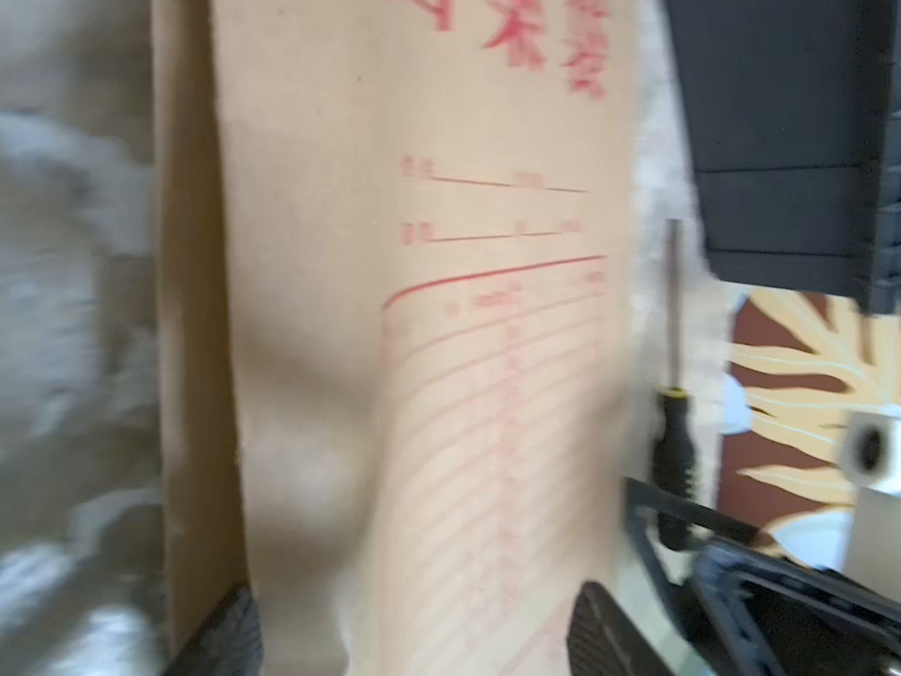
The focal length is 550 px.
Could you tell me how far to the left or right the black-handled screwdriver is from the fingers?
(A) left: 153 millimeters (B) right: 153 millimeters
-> B
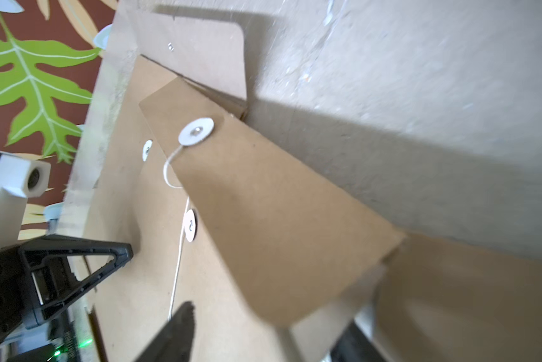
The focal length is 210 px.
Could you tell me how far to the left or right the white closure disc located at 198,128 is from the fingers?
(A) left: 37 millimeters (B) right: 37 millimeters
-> A
